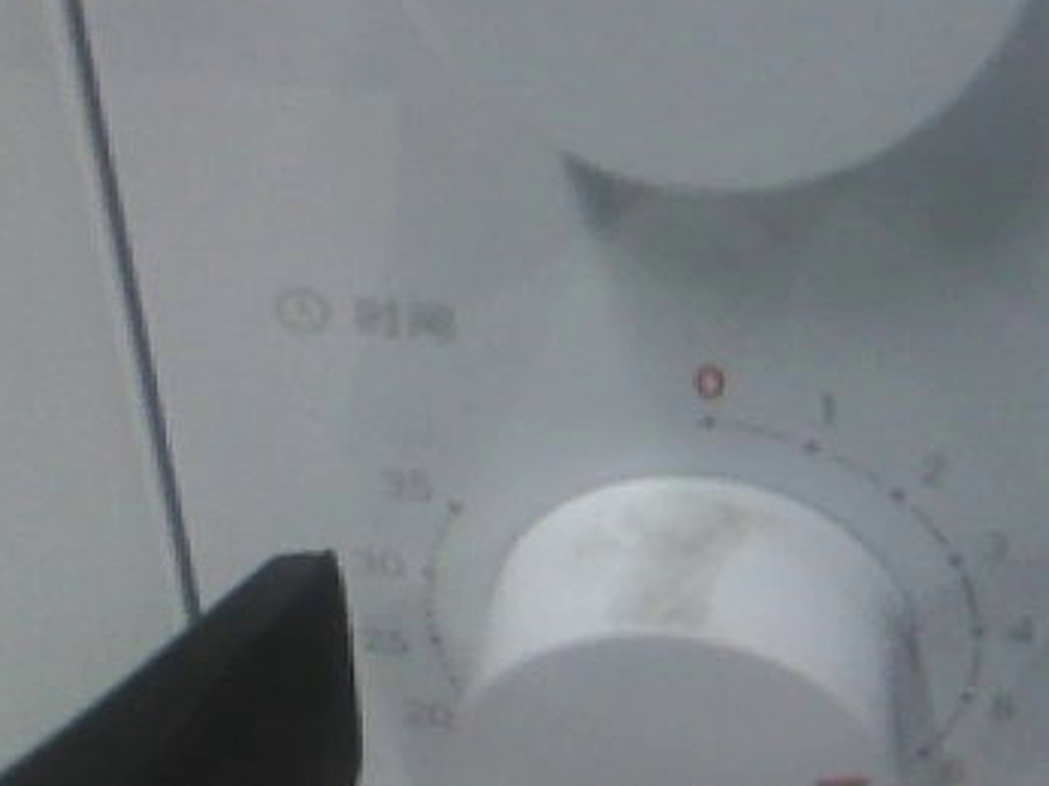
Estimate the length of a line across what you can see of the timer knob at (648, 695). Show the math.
True size: about 3.5 cm
Endpoints: (476, 661), (915, 749)
Size in the image = sqrt((915 - 476)^2 + (749 - 661)^2) = 448 px
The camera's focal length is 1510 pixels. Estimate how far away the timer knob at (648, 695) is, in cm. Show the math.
Depth = focal length * true size / size in the image = 1510 * 3.5 / 448 = 11.8 cm
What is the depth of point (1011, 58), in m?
0.102
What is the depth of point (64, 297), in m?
0.121
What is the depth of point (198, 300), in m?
0.119
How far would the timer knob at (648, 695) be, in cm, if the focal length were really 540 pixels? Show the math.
Depth = focal length * true size / size in the image = 540 * 3.5 / 448 = 4.2 cm
